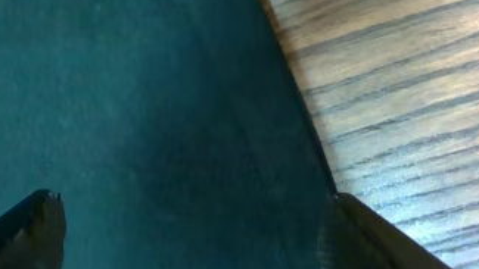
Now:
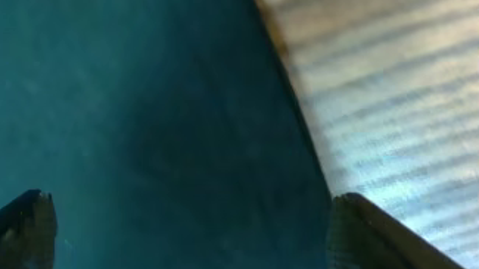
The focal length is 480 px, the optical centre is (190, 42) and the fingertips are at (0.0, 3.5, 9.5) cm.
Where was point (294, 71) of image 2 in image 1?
[317, 113]
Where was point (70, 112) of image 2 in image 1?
[99, 147]
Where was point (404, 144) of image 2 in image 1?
[424, 188]
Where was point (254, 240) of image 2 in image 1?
out of view
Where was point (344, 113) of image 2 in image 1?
[365, 156]
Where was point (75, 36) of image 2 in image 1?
[110, 75]
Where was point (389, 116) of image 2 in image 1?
[410, 160]
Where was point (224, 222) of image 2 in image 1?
[246, 259]
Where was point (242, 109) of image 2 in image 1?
[266, 149]
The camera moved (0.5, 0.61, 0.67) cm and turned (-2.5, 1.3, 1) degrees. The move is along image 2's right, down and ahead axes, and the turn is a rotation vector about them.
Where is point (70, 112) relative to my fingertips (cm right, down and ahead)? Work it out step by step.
Match in image 1: (99, 147)
Lens distortion: small
Corrected for the turn = (99, 147) rotated by (2.5, -1.3, -1) degrees = (90, 127)
Shift in x = 90 - 70 = 20 px
Pixels from centre = 90 - 190 = -100 px
Depth = (focal length · move right - pixels from centre · move ahead) / shift = (480 · 0.5 - (-100) · 0.67) / 20 = (240 - (-67)) / 20 = 307 / 20 = 15.3 cm
Right of the camera = (x - centre x) · depth / focal length = (70 - 190) · 15.3 / 480 = -3.8 cm
Down from the camera = (y - centre y) · depth / focal length = (112 - 42) · 15.3 / 480 = 2.2 cm
From the fingertips = (right, down, depth) - fingertips = (-3.8, 2.2, 15.3) - (0.0, 3.5, 9.5) = (-3.8, -1.3, 5.8) cm
Between the fingers? no
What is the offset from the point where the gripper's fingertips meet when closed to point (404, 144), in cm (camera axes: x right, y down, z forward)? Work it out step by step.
Match in image 1: (424, 188)
Lens distortion: small
Corrected for the turn = (424, 188) rotated by (2.5, -1.3, -1) degrees = (410, 160)
Shift in y = 160 - 144 = 16 px
Pixels from centre = 160 - 42 = 118 px
Depth = (focal length · move down - pixels from centre · move ahead) / shift = (480 · 0.61 - 118 · 0.67) / 16 = (292.8 - 79.06) / 16 = 213.74 / 16 = 13.4 cm
Right of the camera = (x - centre x) · depth / focal length = (404 - 190) · 13.4 / 480 = 6.0 cm
Down from the camera = (y - centre y) · depth / focal length = (144 - 42) · 13.4 / 480 = 2.8 cm
From the fingertips = (right, down, depth) - fingertips = (6.0, 2.8, 13.4) - (0.0, 3.5, 9.5) = (6.0, -0.7, 3.9) cm
Between the fingers? no
